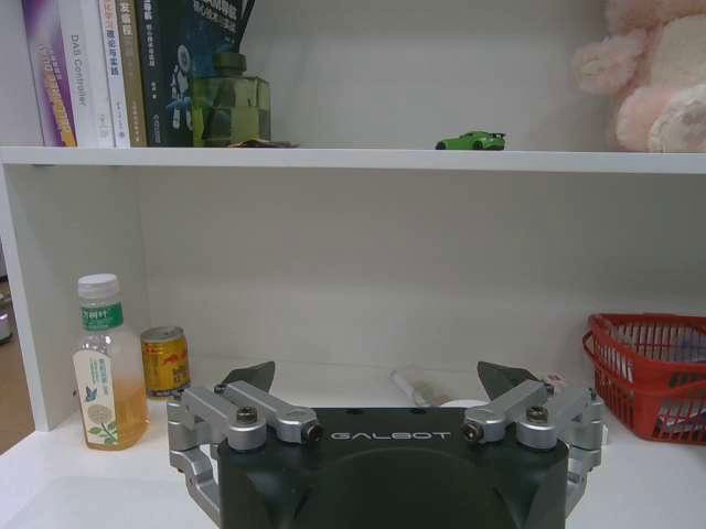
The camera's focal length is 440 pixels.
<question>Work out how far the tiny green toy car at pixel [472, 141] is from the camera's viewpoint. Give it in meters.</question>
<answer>About 0.487 meters from the camera.</answer>
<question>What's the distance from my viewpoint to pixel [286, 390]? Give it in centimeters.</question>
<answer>It's 65.6 centimeters away.</answer>
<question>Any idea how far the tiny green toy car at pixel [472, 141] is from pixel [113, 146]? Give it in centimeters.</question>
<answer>roughly 41.4 centimeters</answer>
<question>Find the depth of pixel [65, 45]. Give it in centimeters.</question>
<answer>I'd say 48.7 centimeters.</answer>
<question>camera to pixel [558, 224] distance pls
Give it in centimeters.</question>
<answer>It's 65.2 centimeters away.</answer>
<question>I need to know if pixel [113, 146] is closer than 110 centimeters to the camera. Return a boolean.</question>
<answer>True</answer>
